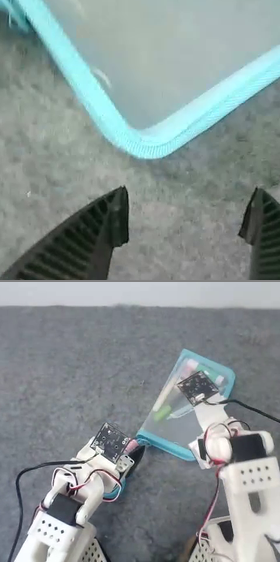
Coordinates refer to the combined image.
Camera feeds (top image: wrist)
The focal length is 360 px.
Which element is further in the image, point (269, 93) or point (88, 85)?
point (269, 93)

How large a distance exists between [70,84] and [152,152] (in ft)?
0.20

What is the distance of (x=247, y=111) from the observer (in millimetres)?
220

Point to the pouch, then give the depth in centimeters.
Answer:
(161, 53), 21.1 centimeters

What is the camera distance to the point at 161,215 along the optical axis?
22.2 cm

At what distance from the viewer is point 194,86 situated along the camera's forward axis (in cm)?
21.5

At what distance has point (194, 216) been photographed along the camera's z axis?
0.733 feet

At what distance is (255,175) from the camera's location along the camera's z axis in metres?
0.22

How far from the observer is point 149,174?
0.22m

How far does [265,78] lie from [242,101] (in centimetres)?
1.8

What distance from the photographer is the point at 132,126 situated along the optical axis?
215 millimetres

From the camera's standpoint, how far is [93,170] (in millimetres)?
217

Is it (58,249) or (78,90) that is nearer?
(58,249)

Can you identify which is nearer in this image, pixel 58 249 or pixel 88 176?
pixel 58 249

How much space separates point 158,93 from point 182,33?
3.7 cm

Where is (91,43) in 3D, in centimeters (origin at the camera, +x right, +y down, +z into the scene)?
(-2.7, -5.4, 20.8)

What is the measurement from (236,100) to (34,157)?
12.0 centimetres

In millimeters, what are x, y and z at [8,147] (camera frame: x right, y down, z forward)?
(-74, 4, 212)
